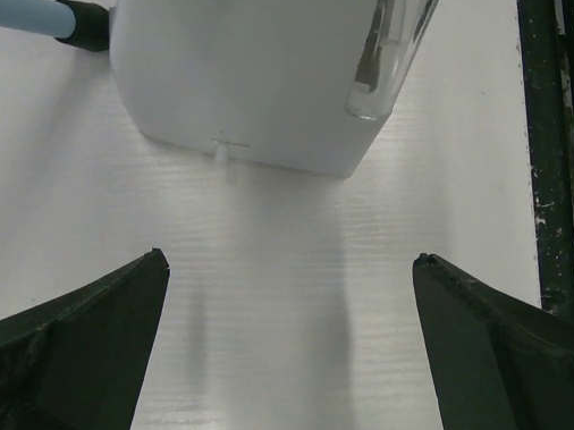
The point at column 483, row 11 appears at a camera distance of 22.7 centimetres.
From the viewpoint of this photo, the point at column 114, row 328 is 11.2 centimetres away.
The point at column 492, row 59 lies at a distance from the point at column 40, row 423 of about 24.0 centimetres.
